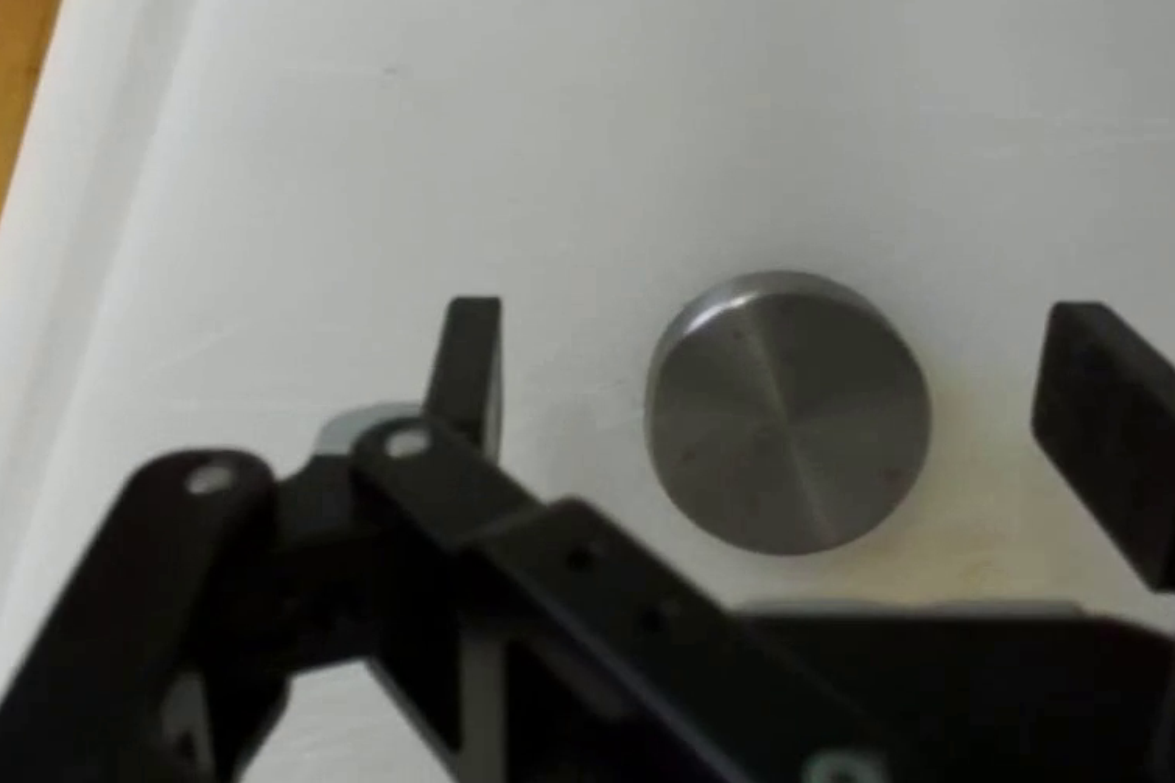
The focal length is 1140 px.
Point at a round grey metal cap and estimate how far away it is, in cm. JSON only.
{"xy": [789, 417], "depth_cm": 17.9}
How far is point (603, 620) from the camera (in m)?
0.086
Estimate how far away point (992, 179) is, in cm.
18.3
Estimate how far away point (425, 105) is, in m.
0.187
